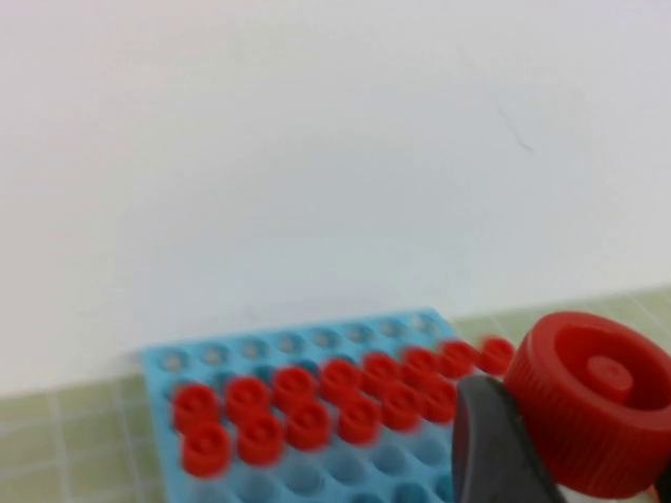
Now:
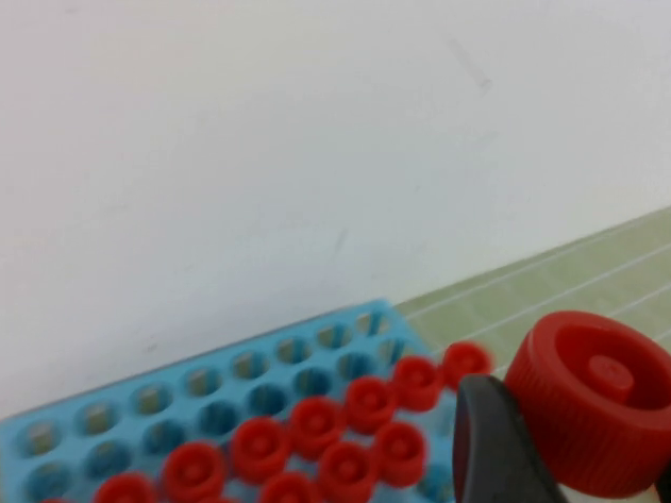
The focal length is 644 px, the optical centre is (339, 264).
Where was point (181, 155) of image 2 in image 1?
[302, 173]
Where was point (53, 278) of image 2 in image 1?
[199, 250]
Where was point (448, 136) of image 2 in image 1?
[501, 185]
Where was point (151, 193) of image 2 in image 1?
[277, 197]
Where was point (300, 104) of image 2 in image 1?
[392, 146]
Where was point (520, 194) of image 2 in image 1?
[558, 241]
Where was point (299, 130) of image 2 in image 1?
[388, 165]
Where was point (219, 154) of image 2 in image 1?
[329, 175]
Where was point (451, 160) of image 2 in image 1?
[502, 204]
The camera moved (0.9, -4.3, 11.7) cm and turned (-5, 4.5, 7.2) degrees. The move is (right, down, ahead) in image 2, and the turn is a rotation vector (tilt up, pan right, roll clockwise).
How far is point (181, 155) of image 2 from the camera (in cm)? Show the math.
Match in image 1: (302, 173)
Lens distortion: small
Without the rotation = (302, 173) rotated by (5, -4.5, -7.2) degrees = (235, 123)
Shift in x = 235 − 181 = 54 px
Pixels from centre = 235 − 339 = -104 px
Depth = (focal length × move right − pixels from centre × move ahead) ÷ shift = (644 × 0.9 − (-104) × 11.7) ÷ 54 = (579.6 − (-1216.8)) ÷ 54 = 1796.4 ÷ 54 = 33.3 cm
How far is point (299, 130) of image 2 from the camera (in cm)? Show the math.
Match in image 1: (388, 165)
Lens distortion: small
Without the rotation = (388, 165) rotated by (5, -4.5, -7.2) degrees = (321, 105)
Shift in y = 105 − 130 = -25 px
Pixels from centre = 105 − 264 = -159 px
Depth = (focal length × move down − pixels from centre × move ahead) ÷ shift = (644 × (-4.3) − (-159) × 11.7) ÷ (-25) = (-2769.2 − (-1860.3)) ÷ (-25) = -908.9 ÷ (-25) = 36.4 cm
